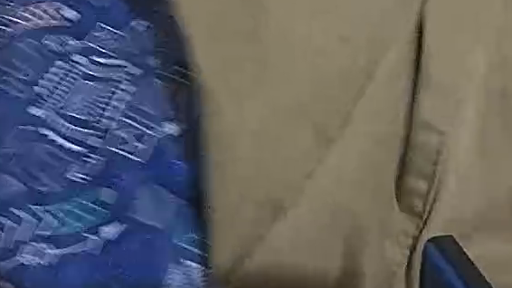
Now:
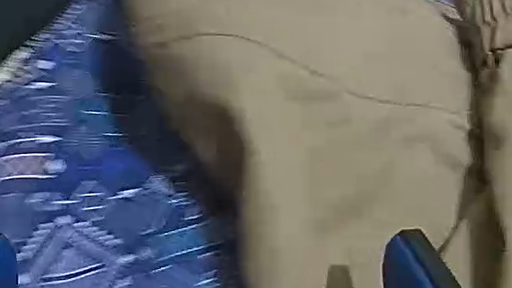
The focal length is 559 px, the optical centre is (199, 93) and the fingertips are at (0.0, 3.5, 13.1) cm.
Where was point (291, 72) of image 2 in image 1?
out of view
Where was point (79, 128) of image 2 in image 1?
out of view
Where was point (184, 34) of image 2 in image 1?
out of view
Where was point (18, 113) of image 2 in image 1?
out of view
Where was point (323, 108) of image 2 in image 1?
out of view
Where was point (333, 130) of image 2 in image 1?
out of view
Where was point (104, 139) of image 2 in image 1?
out of view
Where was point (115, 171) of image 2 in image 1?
[122, 10]
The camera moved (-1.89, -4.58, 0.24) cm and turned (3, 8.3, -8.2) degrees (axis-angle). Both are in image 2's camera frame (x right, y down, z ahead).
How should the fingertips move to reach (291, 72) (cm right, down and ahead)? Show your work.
Same point in image 1: out of view, so can't triangulate
Depth by eye: about 14.9 cm
Right of the camera = (x - centre x) * depth / focal length = (291 - 199) * 14.9 / 559 = 2.5 cm
Down from the camera = (y - centre y) * depth / focal length = (72 - 93) * 14.9 / 559 = -0.6 cm
From the fingertips = (right, down, depth) - fingertips = (2.5, -0.6, 14.9) - (0.0, 3.5, 13.1) = (2.5, -4.1, 1.8) cm
Would closing now pinch that exact spot? no
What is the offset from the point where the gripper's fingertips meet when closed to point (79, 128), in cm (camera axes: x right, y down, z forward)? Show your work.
Same point in image 1: out of view, so can't triangulate
Depth by eye: about 17.2 cm
Right of the camera = (x - centre x) * depth / focal length = (79 - 199) * 17.2 / 559 = -3.7 cm
Down from the camera = (y - centre y) * depth / focal length = (128 - 93) * 17.2 / 559 = 1.1 cm
From the fingertips = (right, down, depth) - fingertips = (-3.7, 1.1, 17.2) - (0.0, 3.5, 13.1) = (-3.7, -2.4, 4.1) cm
Would closing now pinch that exact spot? no
